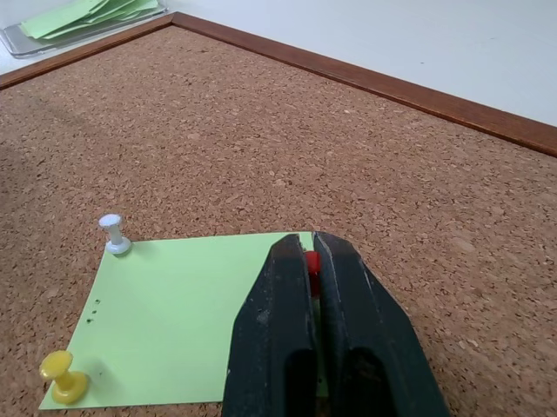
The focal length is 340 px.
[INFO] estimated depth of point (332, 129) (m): 0.157
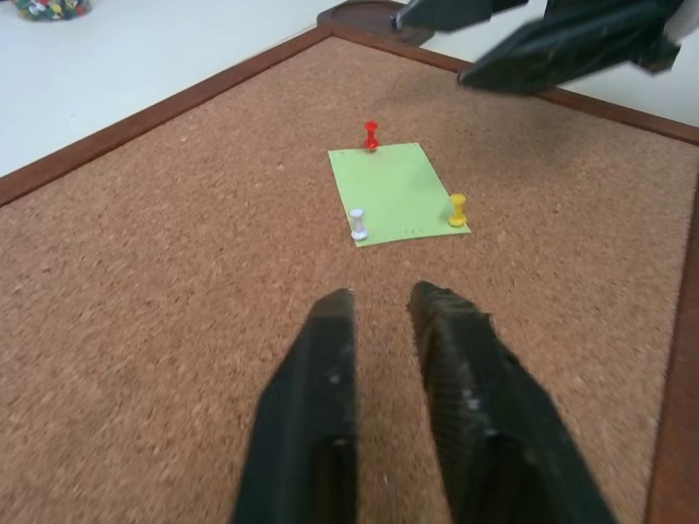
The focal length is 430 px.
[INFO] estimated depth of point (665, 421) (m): 0.133
